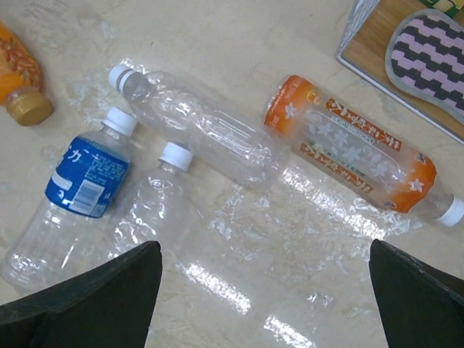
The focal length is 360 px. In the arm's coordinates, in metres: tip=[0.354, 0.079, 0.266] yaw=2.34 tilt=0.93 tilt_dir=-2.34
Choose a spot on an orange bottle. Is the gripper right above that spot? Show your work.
Orange bottle: pixel (5, 70)
Going straight down, the gripper lands at: (276, 233)
Error right in the image ≈ -0.286 m
Error up in the image ≈ 0.171 m
Image right, in the arm's axes = (cos(yaw), sin(yaw)) = (cos(2.34), sin(2.34)) = (-0.696, 0.718)
Image up, in the arm's axes = (-sin(yaw), cos(yaw)) = (-0.718, -0.696)
Move = error right × image right + error up × image up = -0.286 × (-0.696, 0.718) + 0.171 × (-0.718, -0.696) = (0.076, -0.324) m
Goal = tip + move = (0.354, 0.079) + (0.076, -0.324) = (0.430, -0.245) m
Length of the move = √(0.076² + (-0.324)²) = 0.333 m
Lined up (within 0.02 m)? 0.333 ≥ 0.02, so no
